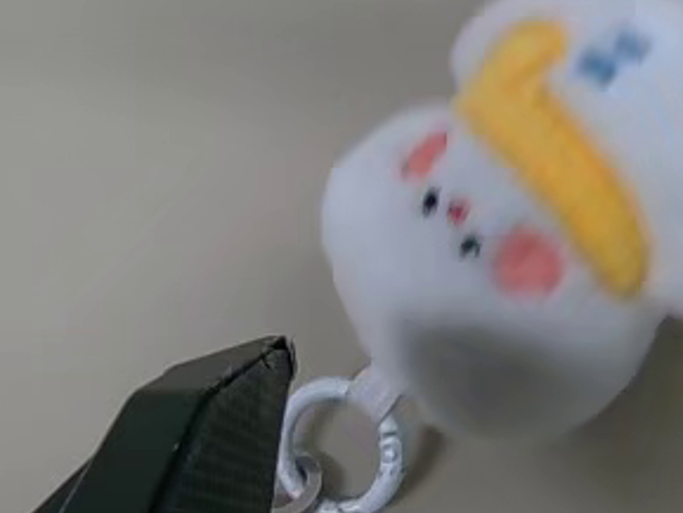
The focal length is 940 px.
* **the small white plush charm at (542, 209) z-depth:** 4.7 inches.
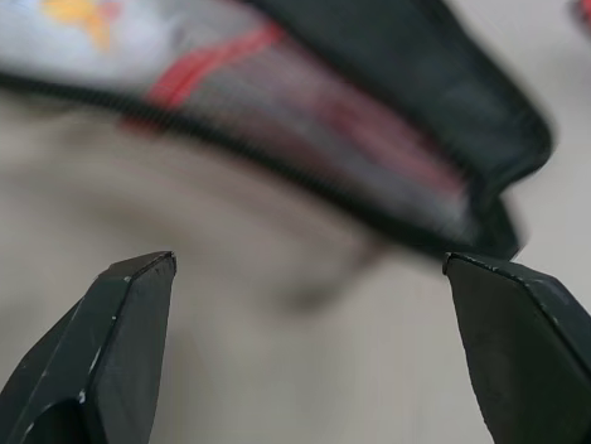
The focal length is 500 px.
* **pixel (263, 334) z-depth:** 5.2 inches.
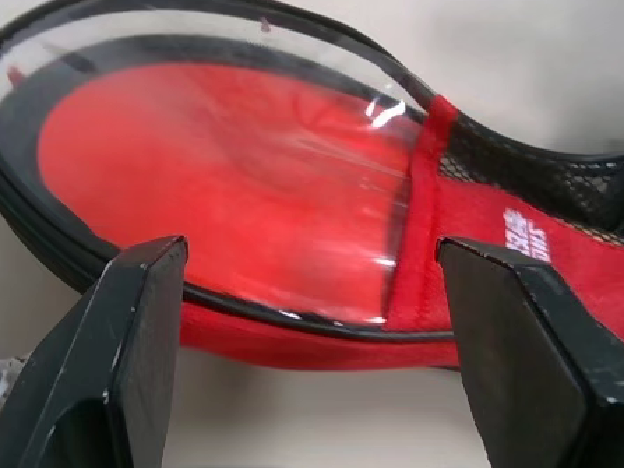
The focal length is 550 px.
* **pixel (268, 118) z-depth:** 7.9 inches.
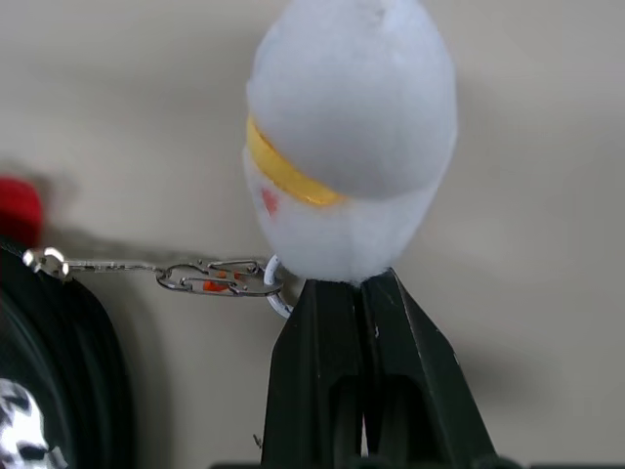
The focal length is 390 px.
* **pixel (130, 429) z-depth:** 4.5 inches.
